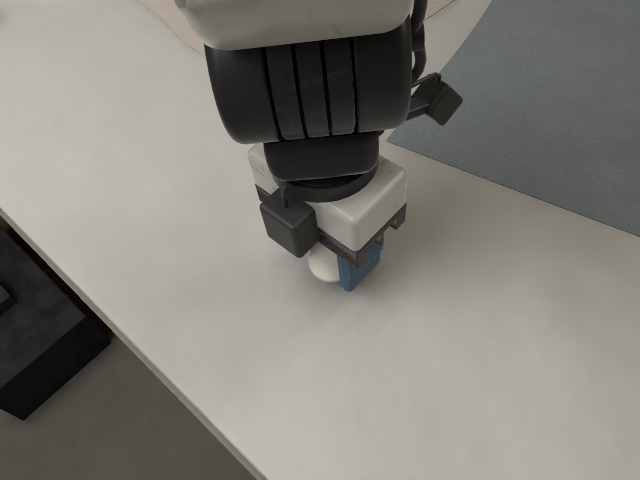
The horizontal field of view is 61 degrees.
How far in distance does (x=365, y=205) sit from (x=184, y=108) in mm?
343

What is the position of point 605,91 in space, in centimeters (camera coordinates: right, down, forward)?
(28.8, -15.0, 55.1)

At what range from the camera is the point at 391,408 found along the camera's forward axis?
0.393 metres

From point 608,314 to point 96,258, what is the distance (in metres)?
0.430

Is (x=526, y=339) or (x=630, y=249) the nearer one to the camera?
(x=526, y=339)

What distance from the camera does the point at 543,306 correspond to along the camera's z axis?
42.7cm

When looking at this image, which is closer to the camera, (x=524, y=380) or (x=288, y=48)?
(x=288, y=48)

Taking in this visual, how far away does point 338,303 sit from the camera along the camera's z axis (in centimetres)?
44.4

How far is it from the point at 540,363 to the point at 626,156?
0.750 ft

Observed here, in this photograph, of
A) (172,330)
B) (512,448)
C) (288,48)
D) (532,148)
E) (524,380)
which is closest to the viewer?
(288,48)

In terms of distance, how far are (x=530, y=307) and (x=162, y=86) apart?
0.453 metres

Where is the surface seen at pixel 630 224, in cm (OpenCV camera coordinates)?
(26.2, -1.3, 46.0)

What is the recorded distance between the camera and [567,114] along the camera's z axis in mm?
538

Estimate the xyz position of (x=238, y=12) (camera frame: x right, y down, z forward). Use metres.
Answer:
(-0.026, -0.071, 0.171)

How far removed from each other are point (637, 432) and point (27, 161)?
59.6 centimetres

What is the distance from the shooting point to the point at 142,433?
1154 millimetres

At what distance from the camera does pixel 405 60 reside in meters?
0.240

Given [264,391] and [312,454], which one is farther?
[264,391]

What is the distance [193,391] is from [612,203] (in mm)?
384

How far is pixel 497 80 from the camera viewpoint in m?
0.574

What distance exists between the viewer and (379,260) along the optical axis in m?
0.431

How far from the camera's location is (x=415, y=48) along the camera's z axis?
0.901 feet

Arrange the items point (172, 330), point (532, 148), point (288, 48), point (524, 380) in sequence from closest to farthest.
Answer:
point (288, 48) → point (524, 380) → point (172, 330) → point (532, 148)
